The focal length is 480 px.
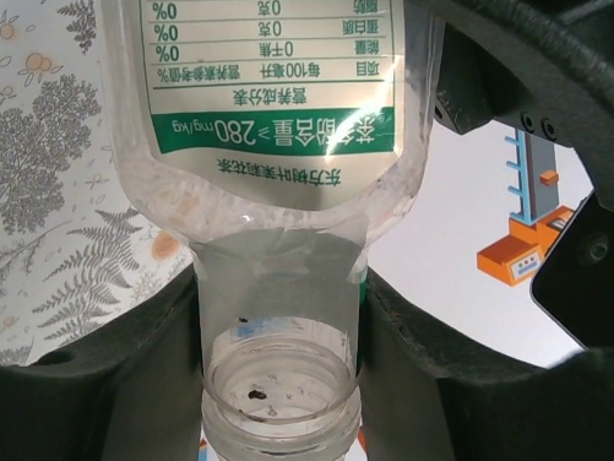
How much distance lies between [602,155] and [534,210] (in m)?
0.69

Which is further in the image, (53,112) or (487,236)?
(487,236)

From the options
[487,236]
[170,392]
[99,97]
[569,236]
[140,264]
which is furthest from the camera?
[487,236]

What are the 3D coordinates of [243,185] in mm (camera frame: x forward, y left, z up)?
(88, 12, 8)

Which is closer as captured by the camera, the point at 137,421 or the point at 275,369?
the point at 137,421

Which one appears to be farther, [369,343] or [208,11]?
[369,343]

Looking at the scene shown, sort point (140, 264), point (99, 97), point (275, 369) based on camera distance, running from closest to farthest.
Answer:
1. point (275, 369)
2. point (99, 97)
3. point (140, 264)

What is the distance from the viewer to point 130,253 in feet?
1.47

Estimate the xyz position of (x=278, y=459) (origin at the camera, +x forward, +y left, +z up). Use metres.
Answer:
(0.120, 0.007, -0.056)

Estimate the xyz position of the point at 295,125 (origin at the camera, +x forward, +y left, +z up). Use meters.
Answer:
(0.083, 0.002, 0.018)

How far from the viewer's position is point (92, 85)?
332 mm

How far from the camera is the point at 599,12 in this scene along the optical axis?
0.07 metres

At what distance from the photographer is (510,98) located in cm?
13.2

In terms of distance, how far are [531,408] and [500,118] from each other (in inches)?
4.52

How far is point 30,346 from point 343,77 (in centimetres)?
42.0

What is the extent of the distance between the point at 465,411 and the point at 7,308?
15.74 inches

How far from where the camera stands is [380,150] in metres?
0.09

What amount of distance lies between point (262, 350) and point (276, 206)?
38mm

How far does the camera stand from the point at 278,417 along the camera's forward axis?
0.12 meters

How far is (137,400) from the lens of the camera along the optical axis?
71 mm

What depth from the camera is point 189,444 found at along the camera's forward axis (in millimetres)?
111

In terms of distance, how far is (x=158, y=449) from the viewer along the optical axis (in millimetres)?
84
